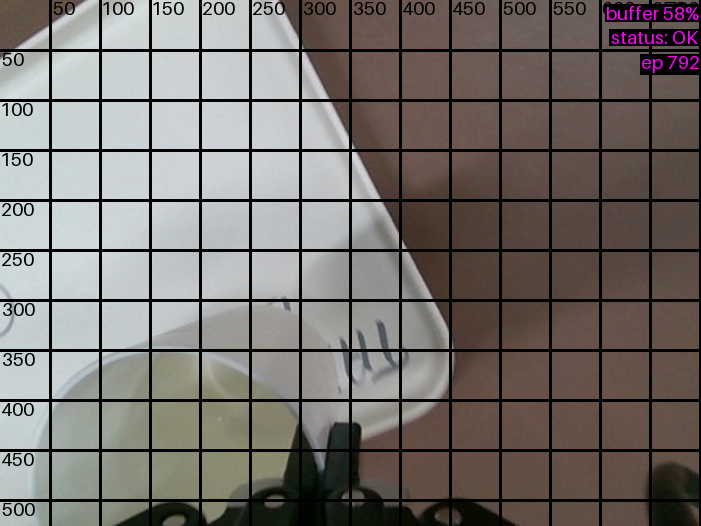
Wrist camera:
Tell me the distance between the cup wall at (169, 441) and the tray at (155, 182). 11.5 centimetres.
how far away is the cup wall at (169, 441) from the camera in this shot 20.0 centimetres.
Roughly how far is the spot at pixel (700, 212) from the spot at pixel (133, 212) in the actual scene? 24.2 centimetres.
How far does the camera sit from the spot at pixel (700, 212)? 22.6 centimetres.
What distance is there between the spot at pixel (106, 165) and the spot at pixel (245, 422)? 12.9 centimetres.
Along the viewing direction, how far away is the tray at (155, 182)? 25.6 centimetres.
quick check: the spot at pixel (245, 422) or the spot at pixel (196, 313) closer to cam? The spot at pixel (245, 422).
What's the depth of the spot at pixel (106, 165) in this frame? 25.7 centimetres.
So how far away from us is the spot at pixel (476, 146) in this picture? 23.5 centimetres.
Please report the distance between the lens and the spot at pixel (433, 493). 27.6 centimetres.
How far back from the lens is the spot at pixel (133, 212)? 26.1 centimetres.
